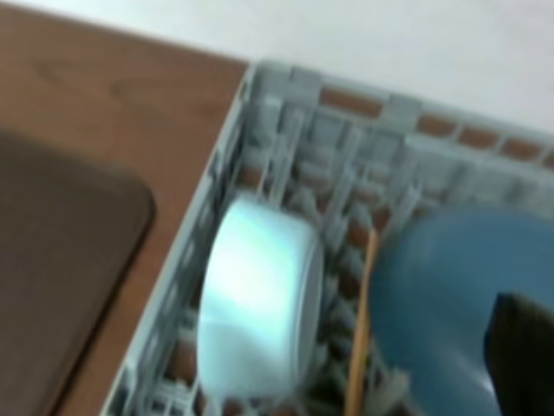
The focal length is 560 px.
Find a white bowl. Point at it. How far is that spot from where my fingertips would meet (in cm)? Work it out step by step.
Where the fingertips would meet: pixel (199, 343), depth: about 9.5 cm
White bowl: pixel (262, 288), depth: about 28.9 cm
Ahead = object depth - fingertip depth = 28.9 - 9.5 = 19.4 cm
Right of the fingertips: about 3.2 cm
Down from the fingertips: about 4.3 cm
Distance = sqrt(ahead^2 + right^2 + down^2) = sqrt(19.4^2 + 3.2^2 + 4.3^2) = 20.1 cm
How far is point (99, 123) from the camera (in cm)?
60.3
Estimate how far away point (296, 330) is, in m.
0.289
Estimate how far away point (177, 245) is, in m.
0.391
